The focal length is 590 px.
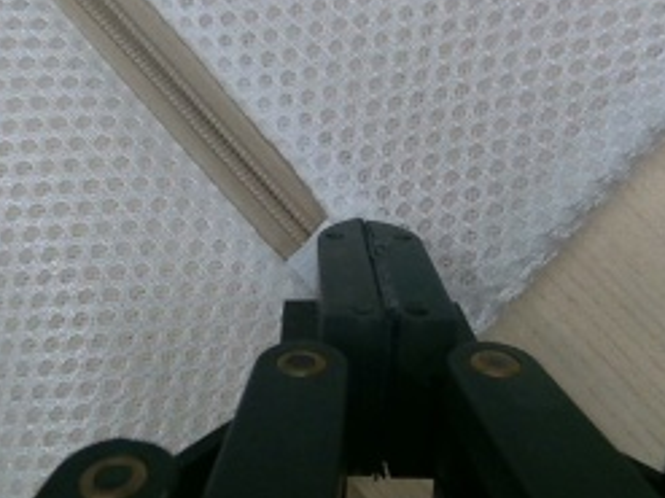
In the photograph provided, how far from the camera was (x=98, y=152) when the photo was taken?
11.9cm

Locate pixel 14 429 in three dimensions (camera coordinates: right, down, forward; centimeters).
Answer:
(-6.5, 3.7, 11.8)

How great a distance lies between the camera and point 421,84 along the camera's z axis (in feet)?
0.372

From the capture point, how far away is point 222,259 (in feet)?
0.379

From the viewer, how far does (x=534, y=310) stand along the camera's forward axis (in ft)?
0.366

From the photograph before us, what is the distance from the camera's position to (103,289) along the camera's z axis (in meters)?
0.117

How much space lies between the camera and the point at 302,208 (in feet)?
0.373

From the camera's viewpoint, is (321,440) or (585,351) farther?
(585,351)

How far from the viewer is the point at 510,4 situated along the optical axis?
11.1cm

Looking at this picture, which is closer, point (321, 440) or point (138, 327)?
point (321, 440)

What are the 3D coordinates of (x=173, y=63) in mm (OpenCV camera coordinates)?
(-33, -38, 118)

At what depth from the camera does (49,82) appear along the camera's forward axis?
4.76 inches

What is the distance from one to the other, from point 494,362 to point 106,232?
0.272ft

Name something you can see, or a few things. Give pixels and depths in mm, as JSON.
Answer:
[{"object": "zipper", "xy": [162, 90], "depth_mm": 118}]

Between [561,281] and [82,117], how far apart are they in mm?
101

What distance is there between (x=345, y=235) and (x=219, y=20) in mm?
57

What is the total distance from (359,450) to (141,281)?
6.1 centimetres
